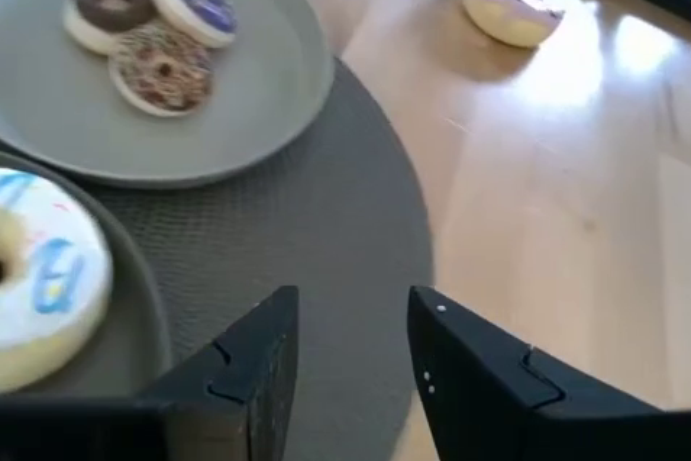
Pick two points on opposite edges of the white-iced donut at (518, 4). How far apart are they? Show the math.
Actual size: about 7.5 cm
Endpoints: (464, 4), (564, 4)
Size in pixels = 564 - 464 = 100 px
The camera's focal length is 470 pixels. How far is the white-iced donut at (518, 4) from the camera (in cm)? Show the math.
Distance from the camera = focal length * actual size / size in pixels = 470 * 7.5 / 100 = 35.2 cm
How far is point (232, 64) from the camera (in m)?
0.27
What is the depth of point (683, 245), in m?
0.30
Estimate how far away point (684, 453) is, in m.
0.04
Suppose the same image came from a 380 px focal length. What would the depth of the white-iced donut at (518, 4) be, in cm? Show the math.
Distance from the camera = focal length * actual size / size in pixels = 380 * 7.5 / 100 = 28.5 cm
